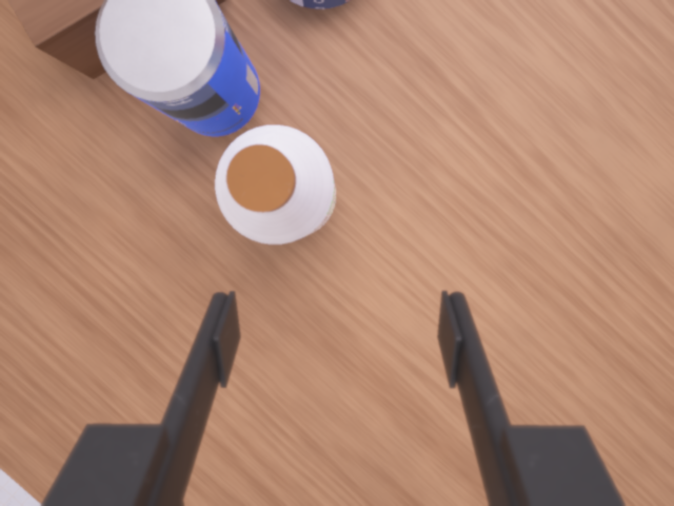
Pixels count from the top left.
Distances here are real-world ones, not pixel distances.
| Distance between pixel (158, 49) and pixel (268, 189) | 10.0 cm |
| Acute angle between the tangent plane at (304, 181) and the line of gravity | 30° |
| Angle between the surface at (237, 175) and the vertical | 90° |
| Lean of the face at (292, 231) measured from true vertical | 30° |
